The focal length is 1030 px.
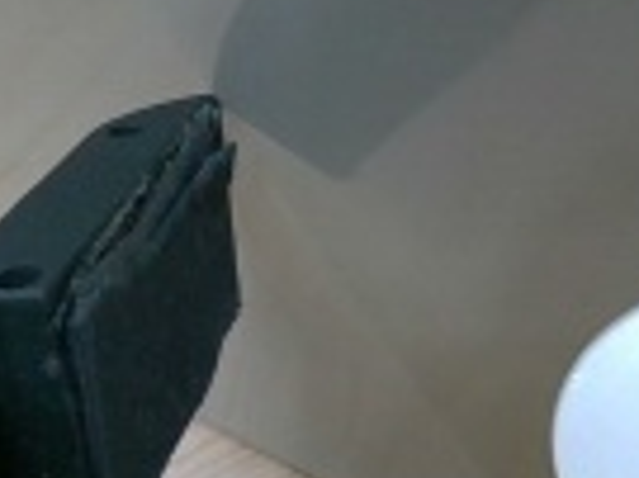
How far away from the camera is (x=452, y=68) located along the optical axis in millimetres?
102

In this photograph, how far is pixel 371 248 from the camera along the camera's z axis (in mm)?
129

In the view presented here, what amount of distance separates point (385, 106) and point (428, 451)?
2.42 inches

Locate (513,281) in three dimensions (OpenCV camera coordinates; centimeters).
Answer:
(2.3, 0.5, 11.8)

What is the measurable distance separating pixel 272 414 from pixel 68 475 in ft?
0.310

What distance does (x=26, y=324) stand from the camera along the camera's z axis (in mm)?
75

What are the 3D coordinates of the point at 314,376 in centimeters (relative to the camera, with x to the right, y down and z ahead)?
(0.0, 2.0, 15.6)

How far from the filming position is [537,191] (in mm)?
106

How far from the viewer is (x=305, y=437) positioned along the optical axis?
171 mm

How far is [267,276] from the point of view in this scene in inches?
5.79

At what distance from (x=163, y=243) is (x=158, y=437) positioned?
16 millimetres

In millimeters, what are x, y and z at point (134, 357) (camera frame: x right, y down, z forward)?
(-14, 9, 85)

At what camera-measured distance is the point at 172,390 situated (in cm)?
9.4

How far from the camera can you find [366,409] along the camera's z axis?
154 mm

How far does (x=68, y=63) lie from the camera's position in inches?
5.60
